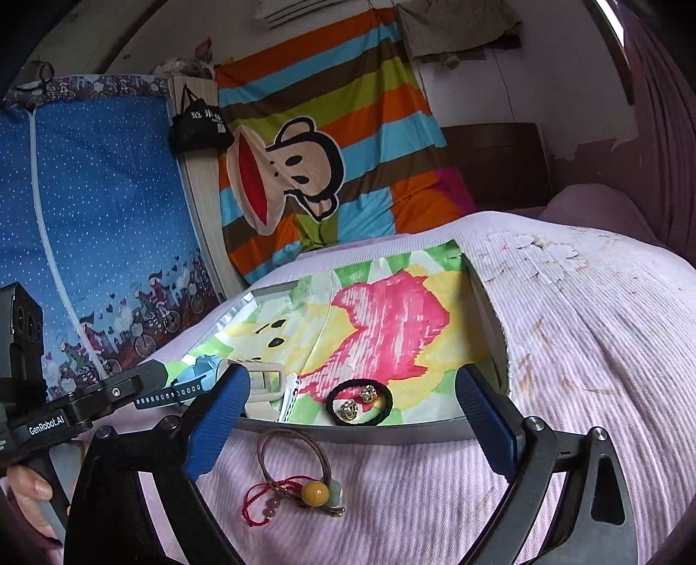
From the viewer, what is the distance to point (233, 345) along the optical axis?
0.351m

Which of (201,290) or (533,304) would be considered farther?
(201,290)

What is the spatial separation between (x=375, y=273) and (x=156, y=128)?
1.306 m

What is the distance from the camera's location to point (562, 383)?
0.462ft

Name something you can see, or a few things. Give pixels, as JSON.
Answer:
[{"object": "brown cord bracelet", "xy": [293, 460]}, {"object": "black hair tie", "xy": [359, 406]}, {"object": "thin red string bracelet", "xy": [260, 509]}]

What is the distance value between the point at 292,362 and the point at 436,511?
21.2cm

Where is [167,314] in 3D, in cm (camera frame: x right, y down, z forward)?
(-74.6, 8.5, 91.2)

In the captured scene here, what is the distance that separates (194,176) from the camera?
115.1 cm

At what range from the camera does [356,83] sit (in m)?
1.218

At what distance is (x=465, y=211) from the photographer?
110.8 cm

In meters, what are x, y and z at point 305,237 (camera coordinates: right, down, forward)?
(-0.220, -0.277, 1.295)

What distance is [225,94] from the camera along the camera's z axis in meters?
1.219

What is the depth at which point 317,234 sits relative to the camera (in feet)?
4.325

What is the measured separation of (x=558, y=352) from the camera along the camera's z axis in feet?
0.541

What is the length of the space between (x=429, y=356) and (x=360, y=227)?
3.407 ft

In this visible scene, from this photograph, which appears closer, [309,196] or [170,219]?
[170,219]

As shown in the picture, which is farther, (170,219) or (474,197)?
(474,197)

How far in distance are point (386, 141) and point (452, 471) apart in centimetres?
143.4
